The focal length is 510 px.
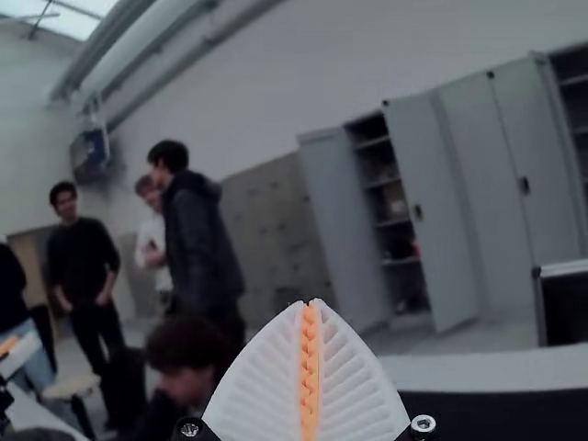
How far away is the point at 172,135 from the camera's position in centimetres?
646.8

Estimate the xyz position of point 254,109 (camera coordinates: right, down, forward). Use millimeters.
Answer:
(-508, -1306, 5396)

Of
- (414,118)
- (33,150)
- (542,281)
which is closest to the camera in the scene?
(542,281)

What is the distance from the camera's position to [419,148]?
12.151ft

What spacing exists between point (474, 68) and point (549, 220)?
1374 millimetres

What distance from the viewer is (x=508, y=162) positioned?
135.54 inches

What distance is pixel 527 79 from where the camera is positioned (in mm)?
3132

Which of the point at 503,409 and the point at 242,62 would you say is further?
the point at 242,62

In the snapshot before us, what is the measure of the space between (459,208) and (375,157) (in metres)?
1.089

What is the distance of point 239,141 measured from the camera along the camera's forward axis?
563.9 cm

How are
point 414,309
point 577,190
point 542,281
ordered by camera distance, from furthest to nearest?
1. point 414,309
2. point 577,190
3. point 542,281

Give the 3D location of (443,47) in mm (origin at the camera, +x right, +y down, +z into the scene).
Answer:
(1189, -1523, 3840)

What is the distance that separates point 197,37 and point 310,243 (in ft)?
9.326

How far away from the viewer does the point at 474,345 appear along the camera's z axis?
11.064ft

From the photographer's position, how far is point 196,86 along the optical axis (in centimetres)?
596.7

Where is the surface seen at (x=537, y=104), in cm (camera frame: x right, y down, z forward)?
(167.5, -89.1, 313.4)

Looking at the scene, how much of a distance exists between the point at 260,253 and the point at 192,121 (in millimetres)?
1979

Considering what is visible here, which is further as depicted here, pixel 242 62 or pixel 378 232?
pixel 242 62

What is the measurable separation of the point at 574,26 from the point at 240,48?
3.649 meters

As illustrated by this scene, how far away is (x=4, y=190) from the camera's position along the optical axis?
6.201 m

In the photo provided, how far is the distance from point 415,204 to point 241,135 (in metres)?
2.593

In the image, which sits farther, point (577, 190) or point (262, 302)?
point (262, 302)

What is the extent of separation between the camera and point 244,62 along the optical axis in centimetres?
534.2
